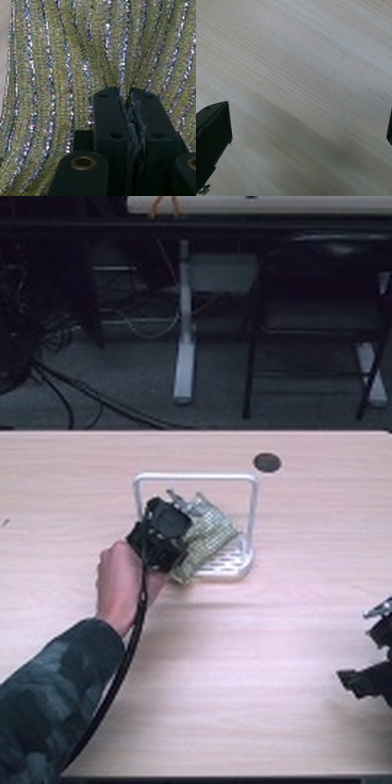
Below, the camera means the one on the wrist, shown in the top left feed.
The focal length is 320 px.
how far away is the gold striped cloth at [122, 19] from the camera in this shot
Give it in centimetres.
12.1 cm
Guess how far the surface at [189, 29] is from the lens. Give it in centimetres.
12.1 cm
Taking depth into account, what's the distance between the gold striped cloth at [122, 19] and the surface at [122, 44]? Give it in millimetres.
10 mm
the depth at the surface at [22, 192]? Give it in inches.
4.3 in
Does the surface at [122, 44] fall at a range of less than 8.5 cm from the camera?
no
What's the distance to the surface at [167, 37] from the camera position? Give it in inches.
4.9 in
